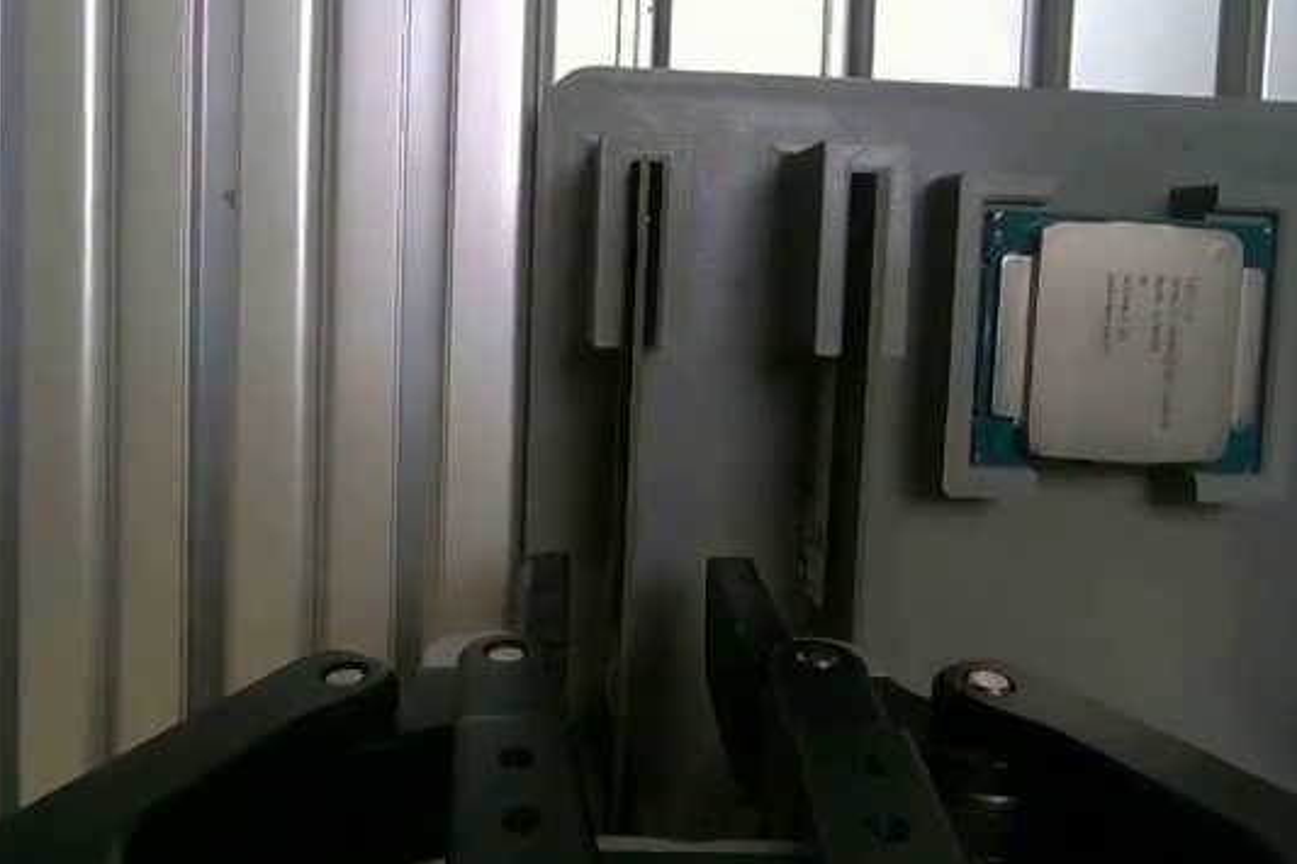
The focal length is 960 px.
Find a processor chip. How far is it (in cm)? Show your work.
Location: (1135, 312)
Endpoints: (1125, 460), (1142, 225)
Size in the image = sqrt((1142 - 1125)^2 + (460 - 225)^2) = 236 px
Physical size ≈ 4.2 cm
Depth = focal length * physical size / size in the image = 960 * 4.2 / 236 = 17.1 cm
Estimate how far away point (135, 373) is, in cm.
18.1
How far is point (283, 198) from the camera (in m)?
0.181
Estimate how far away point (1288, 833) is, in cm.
7.4
